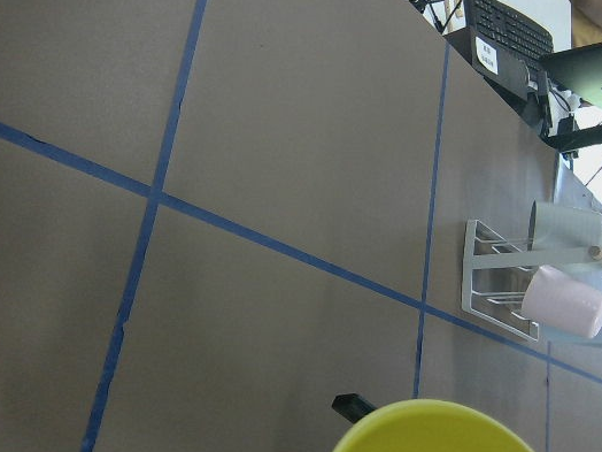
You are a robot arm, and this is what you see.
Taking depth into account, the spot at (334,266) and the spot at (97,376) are 27 cm apart.
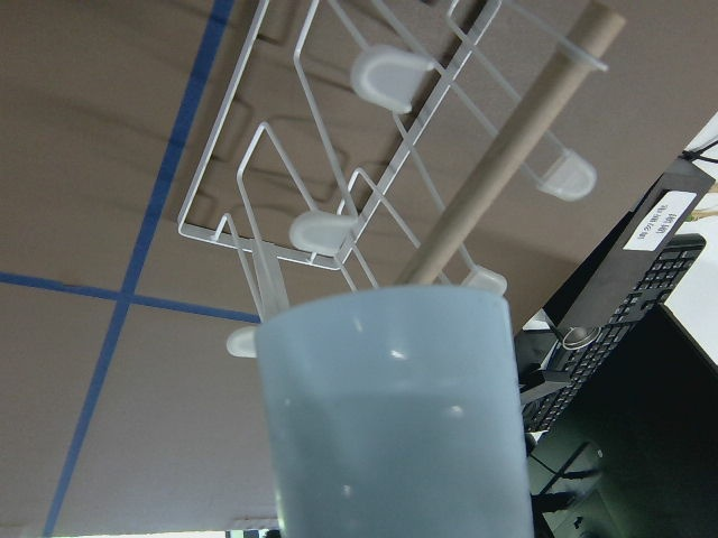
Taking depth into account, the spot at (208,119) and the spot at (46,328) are 22 cm apart.
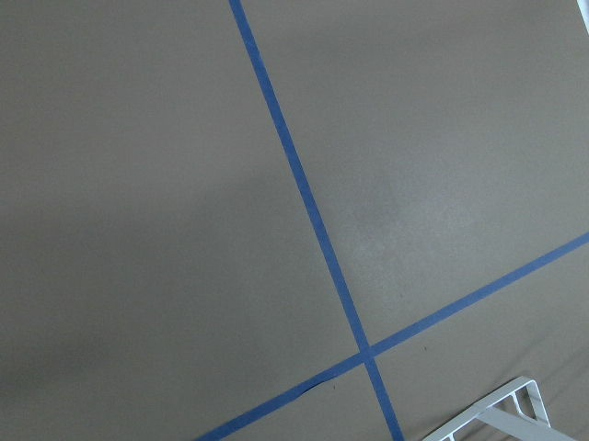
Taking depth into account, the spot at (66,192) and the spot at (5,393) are 14 cm apart.
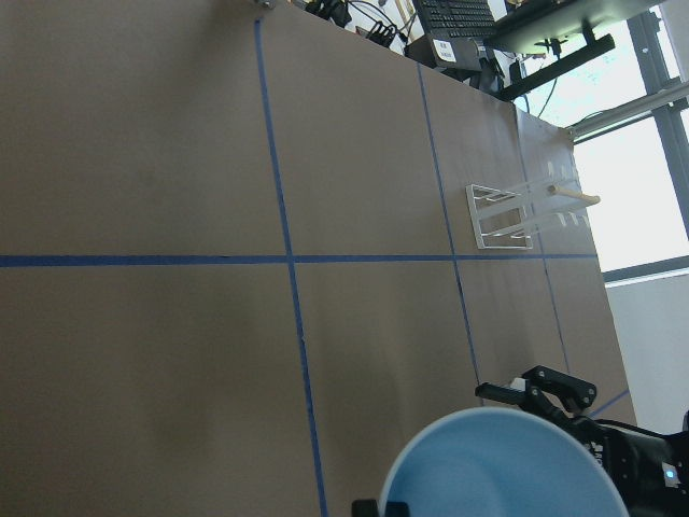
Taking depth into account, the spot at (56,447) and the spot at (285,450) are 24 cm apart.
